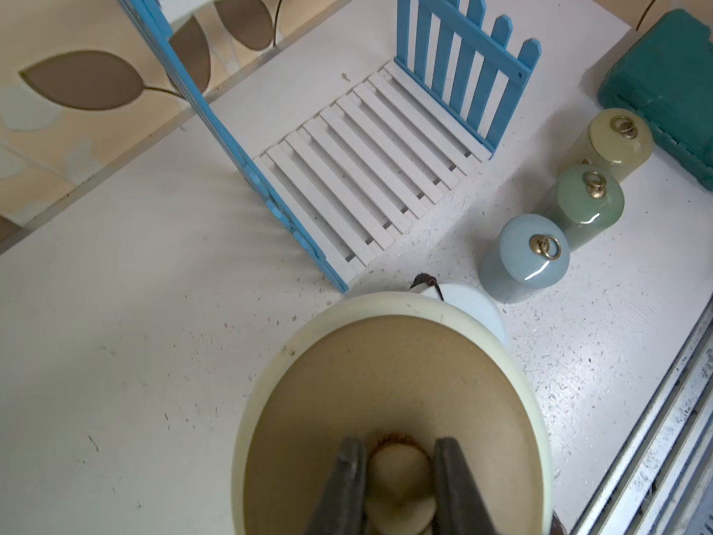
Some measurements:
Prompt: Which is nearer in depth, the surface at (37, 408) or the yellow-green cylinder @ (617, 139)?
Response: the yellow-green cylinder @ (617, 139)

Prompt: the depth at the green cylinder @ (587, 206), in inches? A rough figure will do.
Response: 13 inches

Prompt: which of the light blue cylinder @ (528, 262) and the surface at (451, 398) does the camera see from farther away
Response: the light blue cylinder @ (528, 262)

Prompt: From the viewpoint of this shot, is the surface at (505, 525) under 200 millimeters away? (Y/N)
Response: Y

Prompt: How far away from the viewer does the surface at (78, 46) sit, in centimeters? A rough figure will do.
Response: 42 centimeters

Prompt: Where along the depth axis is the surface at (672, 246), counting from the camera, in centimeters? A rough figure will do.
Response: 40 centimeters

